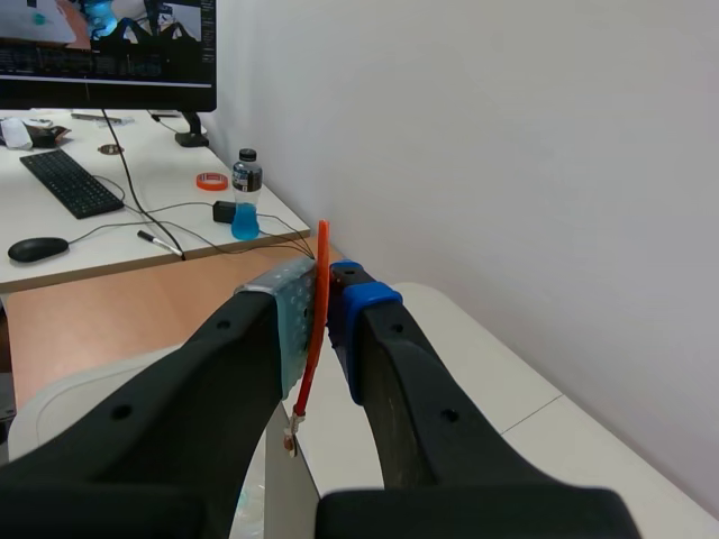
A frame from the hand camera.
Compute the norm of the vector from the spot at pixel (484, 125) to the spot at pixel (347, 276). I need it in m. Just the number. 0.673
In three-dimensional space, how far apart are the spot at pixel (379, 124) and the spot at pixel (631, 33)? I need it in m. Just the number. 0.489
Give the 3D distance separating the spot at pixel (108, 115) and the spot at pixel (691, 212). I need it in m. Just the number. 1.834
